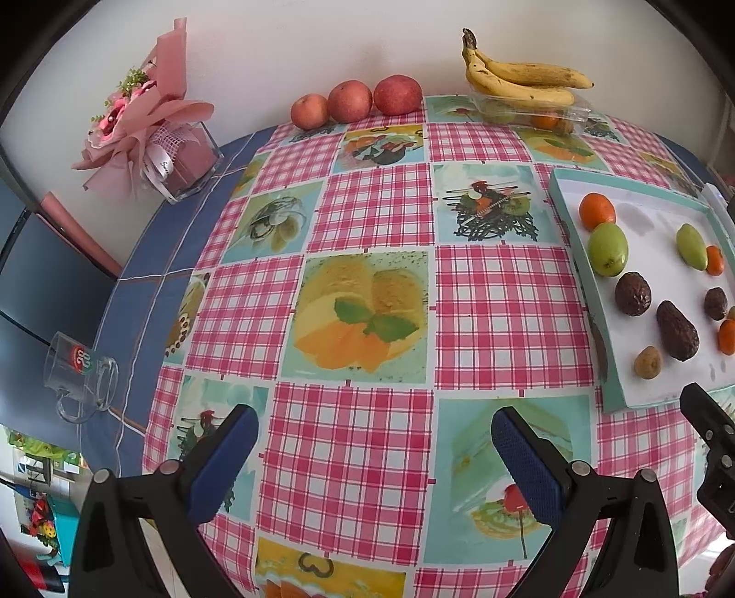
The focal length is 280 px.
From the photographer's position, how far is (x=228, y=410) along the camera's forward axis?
0.21 metres

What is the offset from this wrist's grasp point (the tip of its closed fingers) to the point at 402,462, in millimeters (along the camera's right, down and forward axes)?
(20, 56, 37)

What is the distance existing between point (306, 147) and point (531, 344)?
15.81 inches

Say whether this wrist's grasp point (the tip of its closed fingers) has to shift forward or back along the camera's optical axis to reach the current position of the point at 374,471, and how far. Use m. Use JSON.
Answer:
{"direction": "forward", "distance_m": 0.039}

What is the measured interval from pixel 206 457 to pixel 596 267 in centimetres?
26.8

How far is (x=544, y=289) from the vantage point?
195 millimetres

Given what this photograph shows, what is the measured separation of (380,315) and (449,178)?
174 mm

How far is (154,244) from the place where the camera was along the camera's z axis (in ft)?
1.27

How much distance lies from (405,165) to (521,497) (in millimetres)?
334

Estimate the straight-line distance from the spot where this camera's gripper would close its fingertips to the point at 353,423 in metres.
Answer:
0.07

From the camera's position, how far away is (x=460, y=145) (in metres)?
0.28

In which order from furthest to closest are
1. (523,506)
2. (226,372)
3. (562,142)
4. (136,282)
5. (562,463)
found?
(136,282) > (562,142) > (226,372) > (523,506) > (562,463)

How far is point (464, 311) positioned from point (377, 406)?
9.5cm

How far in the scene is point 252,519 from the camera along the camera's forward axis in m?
0.17

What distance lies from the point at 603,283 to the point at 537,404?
0.406ft

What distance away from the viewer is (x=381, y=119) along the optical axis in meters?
0.37

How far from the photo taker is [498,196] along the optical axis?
0.24 metres

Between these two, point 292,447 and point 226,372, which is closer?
point 292,447

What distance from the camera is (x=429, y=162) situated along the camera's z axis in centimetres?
28.1

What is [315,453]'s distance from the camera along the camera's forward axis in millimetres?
184

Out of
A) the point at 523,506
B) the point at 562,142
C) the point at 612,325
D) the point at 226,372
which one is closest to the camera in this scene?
the point at 523,506

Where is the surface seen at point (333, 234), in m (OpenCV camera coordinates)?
(-0.038, -0.089, 0.270)

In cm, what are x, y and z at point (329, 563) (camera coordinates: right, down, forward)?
(-3.0, 16.6, 14.2)

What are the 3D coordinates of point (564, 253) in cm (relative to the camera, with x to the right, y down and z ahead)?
(17.0, -6.2, 20.3)

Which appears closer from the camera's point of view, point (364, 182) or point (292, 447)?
point (292, 447)

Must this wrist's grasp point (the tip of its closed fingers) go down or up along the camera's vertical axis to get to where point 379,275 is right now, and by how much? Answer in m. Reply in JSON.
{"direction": "up", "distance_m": 0.075}

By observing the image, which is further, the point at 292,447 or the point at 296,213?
the point at 296,213
